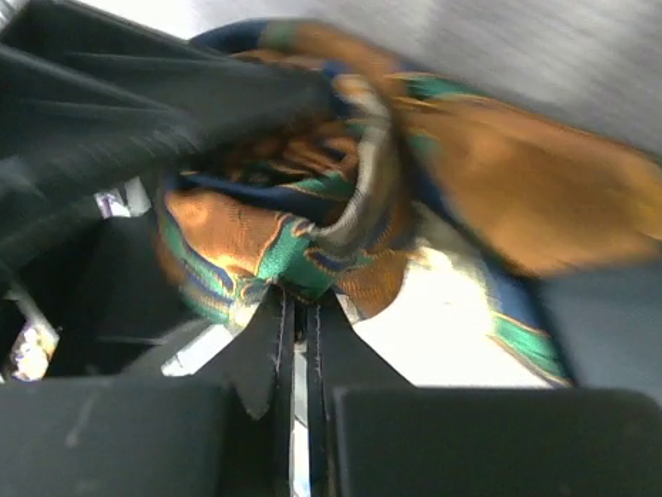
(1) What depth would a depth sensor at the camera report for the point at [607, 97], in centimeters? Just the number.
Solution: 9.8
(2) What's the depth of the point at [516, 326] in this frame, in centimeters? Just the number.
Solution: 13.4
(3) how about the point at [422, 127], is it farther than 7 cm from the camera
Solution: yes
